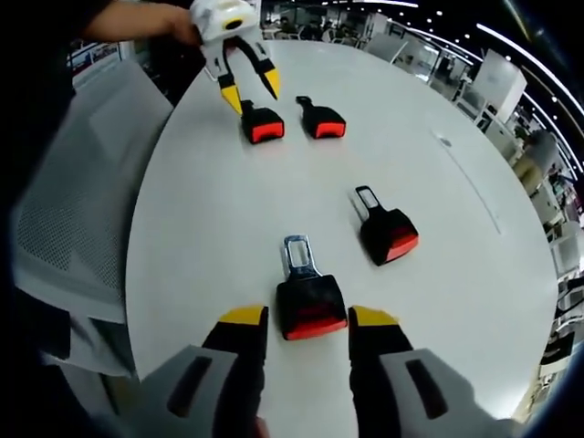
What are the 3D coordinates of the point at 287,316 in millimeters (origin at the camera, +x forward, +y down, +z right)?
(127, 66, -8)

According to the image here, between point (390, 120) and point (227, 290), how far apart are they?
0.41 m

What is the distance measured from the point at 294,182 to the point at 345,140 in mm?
120

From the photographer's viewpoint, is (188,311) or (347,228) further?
(347,228)

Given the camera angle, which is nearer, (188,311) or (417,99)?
(188,311)

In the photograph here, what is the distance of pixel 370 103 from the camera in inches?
14.23

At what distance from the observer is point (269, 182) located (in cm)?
21.5

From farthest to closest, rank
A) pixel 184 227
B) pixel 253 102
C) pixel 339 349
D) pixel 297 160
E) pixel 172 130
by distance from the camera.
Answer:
pixel 253 102, pixel 172 130, pixel 297 160, pixel 184 227, pixel 339 349

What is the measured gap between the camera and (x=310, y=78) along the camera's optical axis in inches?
16.44

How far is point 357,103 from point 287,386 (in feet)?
1.57

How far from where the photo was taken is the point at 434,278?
0.17 meters

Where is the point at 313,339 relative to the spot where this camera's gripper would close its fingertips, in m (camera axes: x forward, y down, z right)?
(0.014, 0.034, 0.008)

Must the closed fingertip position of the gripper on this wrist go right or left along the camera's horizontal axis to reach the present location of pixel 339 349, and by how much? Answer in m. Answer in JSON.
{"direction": "right", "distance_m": 0.031}

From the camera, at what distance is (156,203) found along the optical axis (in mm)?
190

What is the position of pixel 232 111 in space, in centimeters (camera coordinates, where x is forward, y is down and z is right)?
(29.6, -20.5, -12.1)

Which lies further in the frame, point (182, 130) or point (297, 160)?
point (182, 130)

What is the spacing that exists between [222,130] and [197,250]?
0.20m

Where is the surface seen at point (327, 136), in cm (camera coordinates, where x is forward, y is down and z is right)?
(26.1, -12.8, 4.2)

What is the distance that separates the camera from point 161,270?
15.4 centimetres

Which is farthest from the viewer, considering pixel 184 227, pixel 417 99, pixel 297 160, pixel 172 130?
pixel 417 99

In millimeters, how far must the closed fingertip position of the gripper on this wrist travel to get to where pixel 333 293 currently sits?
27

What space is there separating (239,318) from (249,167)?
184mm

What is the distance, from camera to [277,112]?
0.30m

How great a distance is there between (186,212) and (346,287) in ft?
0.60

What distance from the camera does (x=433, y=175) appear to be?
0.26m

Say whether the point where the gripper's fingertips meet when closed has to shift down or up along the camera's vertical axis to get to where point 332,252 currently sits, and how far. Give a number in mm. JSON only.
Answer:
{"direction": "up", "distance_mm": 35}

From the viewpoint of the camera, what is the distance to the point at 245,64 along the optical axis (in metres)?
0.49
